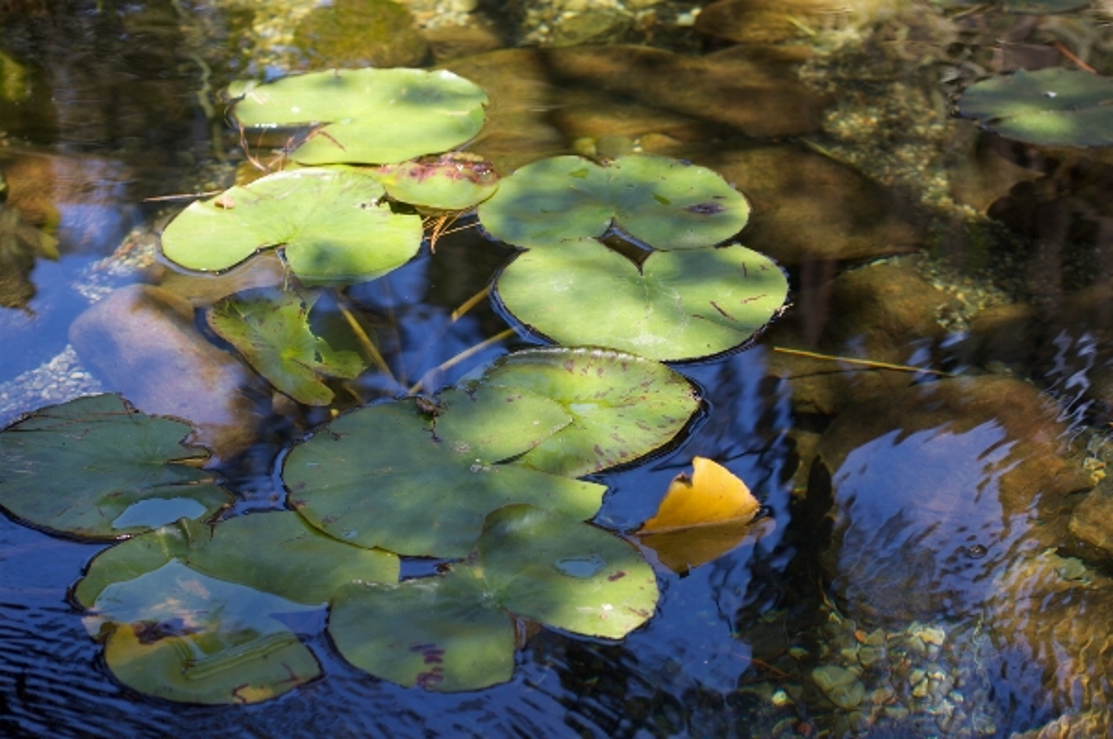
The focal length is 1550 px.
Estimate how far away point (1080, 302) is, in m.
1.060
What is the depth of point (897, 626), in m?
0.846
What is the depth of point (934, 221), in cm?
115.5
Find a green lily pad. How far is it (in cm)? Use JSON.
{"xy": [487, 602], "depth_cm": 82.0}
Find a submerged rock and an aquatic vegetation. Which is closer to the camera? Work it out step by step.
Submerged rock: at (937, 495), depth ≈ 90.6 cm
Aquatic vegetation: at (643, 299), depth ≈ 102.2 cm
Compare the depths: 90.6 < 102.2
Answer: submerged rock
